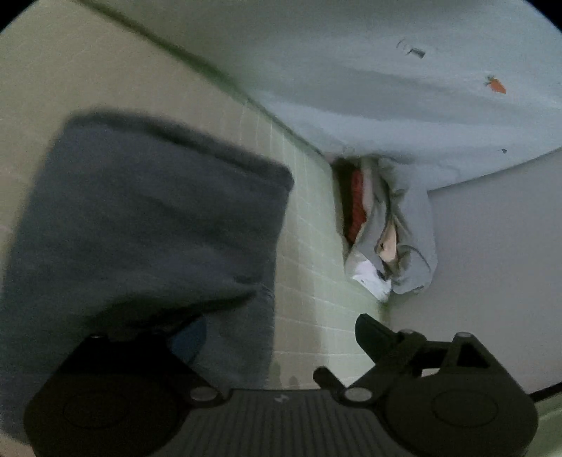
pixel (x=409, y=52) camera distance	10.3 in.
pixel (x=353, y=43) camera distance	10.5 in.
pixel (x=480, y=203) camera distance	22.3 in.
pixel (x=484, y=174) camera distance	21.5 in.
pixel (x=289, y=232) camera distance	18.0 in.
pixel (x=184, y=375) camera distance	2.6 in.
